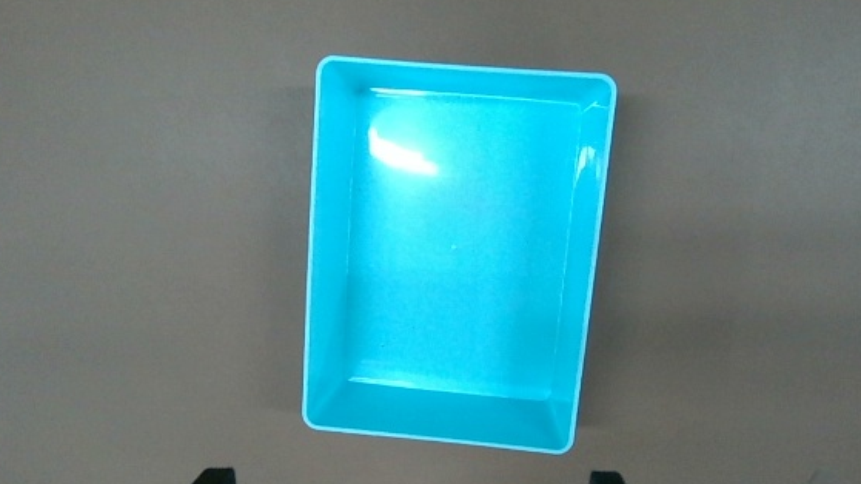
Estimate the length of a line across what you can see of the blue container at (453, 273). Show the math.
Physical span ~ 24.5 cm
Opposite edges: (309, 246), (595, 265)
Span in the image = sqrt((595 - 309)**2 + (265 - 246)**2) = 287 px
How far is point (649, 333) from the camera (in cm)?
60.5
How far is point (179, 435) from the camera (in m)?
0.656
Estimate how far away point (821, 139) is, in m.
0.564
